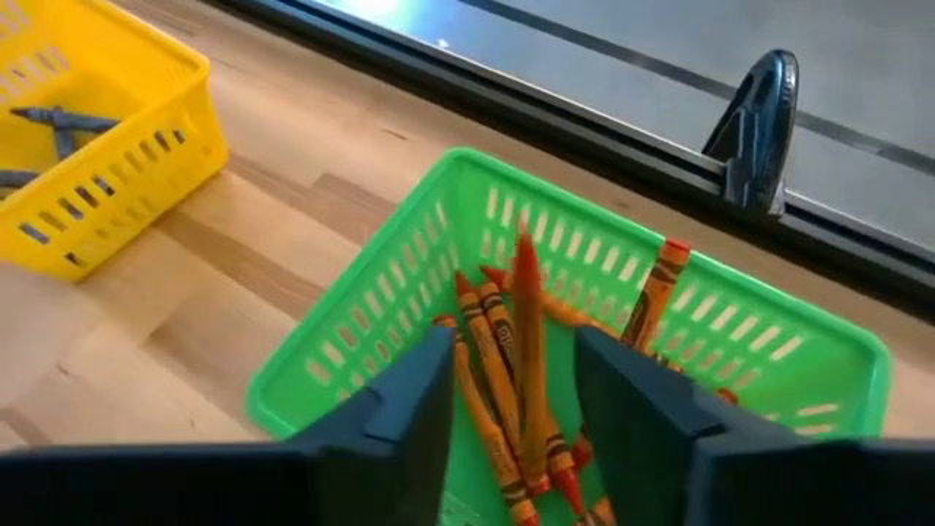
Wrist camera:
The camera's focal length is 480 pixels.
To slide the stray crayon at 517,490 away from the grey crayon at 69,122, which way do I push it, left or right, from the camera's view? -> right
Would it be accurate to say the grey crayon at 69,122 is farther from the camera than the stray crayon at 517,490? -> yes
Turning the camera which way, right or left, would fail to move the yellow bin at 89,60 toward the centre of the frame? -> right
An arm moving in from the image's left side grabs the first object it reaches horizontally. Which is it, the stray crayon at 517,490 or the grey crayon at 69,122? -> the grey crayon
If a robot cleared objects in order of distance from the camera, farthest first, would the grey crayon at 69,122 be cleared before the stray crayon at 517,490? -> yes
